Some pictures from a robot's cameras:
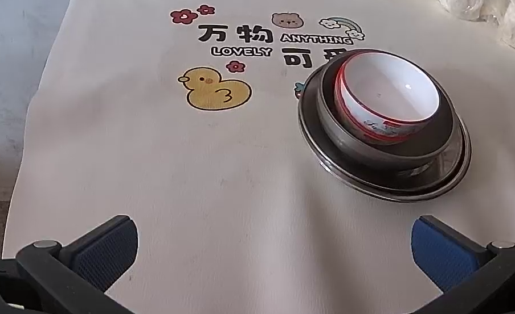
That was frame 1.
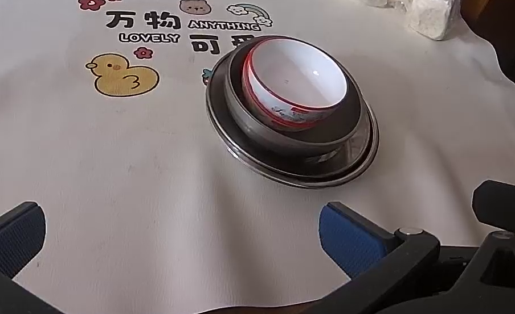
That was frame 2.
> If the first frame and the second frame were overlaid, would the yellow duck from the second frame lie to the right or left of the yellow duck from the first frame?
left
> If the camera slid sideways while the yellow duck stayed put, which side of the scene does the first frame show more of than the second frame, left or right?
left
